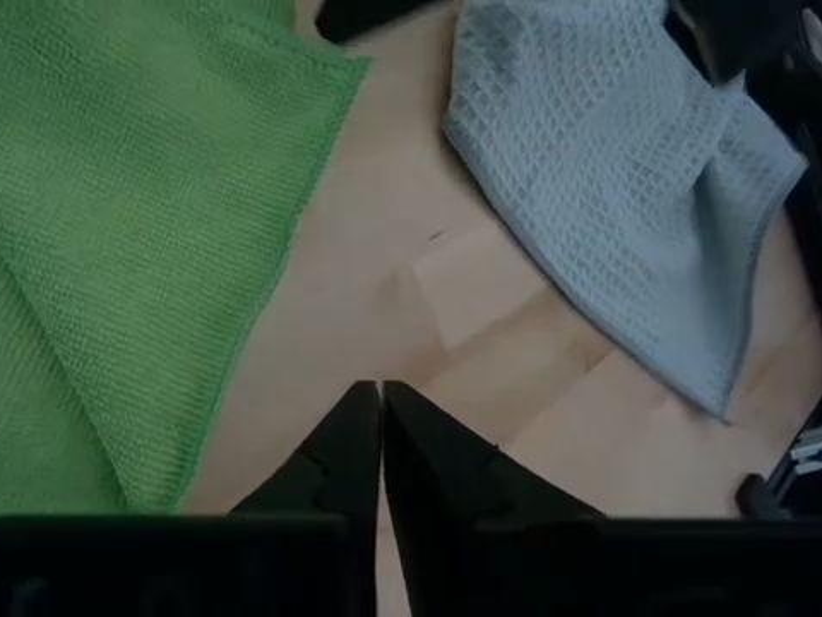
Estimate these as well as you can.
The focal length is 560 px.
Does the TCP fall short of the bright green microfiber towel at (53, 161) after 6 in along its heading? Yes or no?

no

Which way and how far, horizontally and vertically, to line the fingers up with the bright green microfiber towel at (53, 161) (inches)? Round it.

I'd say 4 in left and 2 in up.

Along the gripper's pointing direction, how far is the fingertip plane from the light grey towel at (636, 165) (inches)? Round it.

The light grey towel at (636, 165): 9 in.

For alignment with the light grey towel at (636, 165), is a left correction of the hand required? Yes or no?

no

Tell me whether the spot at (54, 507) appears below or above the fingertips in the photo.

The spot at (54, 507) appears below the fingertips in the photo.

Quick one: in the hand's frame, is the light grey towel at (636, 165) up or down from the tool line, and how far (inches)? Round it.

1 in up relative to the gripper axis.

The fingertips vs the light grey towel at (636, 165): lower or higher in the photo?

The fingertips are lower in the photo.

